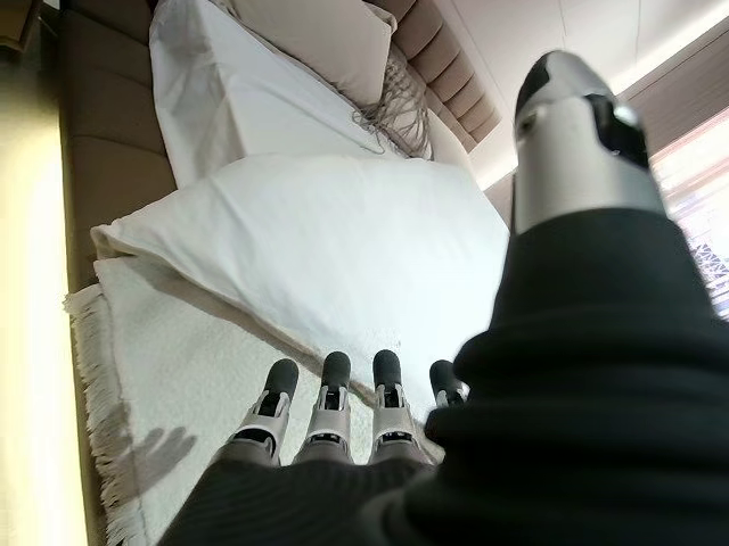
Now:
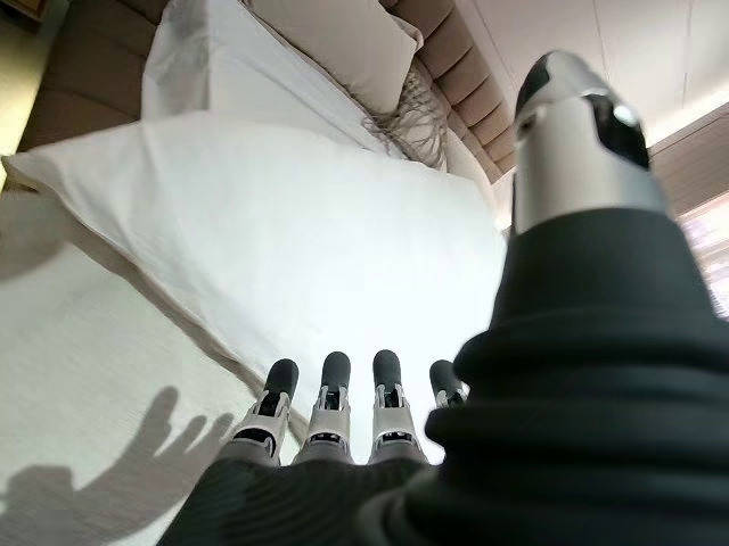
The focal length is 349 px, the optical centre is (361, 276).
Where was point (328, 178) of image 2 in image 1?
[367, 201]
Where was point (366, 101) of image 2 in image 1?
[353, 95]
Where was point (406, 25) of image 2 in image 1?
[380, 12]
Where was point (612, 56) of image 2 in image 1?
[571, 20]
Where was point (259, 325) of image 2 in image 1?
[360, 349]
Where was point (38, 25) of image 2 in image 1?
[20, 55]
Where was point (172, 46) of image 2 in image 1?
[174, 71]
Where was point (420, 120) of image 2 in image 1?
[405, 106]
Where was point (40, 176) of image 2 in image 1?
[145, 246]
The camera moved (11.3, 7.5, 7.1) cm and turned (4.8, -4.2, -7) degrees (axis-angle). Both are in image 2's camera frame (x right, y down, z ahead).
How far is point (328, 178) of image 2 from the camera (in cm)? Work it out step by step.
Same point in image 1: (367, 201)
Lens distortion: small
With the camera's turn undone = (367, 201) rotated by (-4.8, 4.2, 7) degrees = (400, 234)
Disparity in x = 400 - 328 = 72 px
Pixels from centre = 400 - 361 = 39 px
Depth = (focal length × move right - pixels from centre × move ahead) / disparity = (349 × 11.3 - 39 × 7.1) / 72 = (3943.7 - 276.9) / 72 = 3666.8 / 72 = 50.9 cm
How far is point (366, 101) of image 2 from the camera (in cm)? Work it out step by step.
Same point in image 1: (353, 95)
Lens distortion: small
With the camera's turn undone = (353, 95) rotated by (-4.8, 4.2, 7) degrees = (398, 132)
Disparity in x = 398 - 366 = 32 px
Pixels from centre = 398 - 361 = 37 px
Depth = (focal length × move right - pixels from centre × move ahead) / disparity = (349 × 11.3 - 37 × 7.1) / 32 = (3943.7 - 262.7) / 32 = 3681 / 32 = 115.0 cm
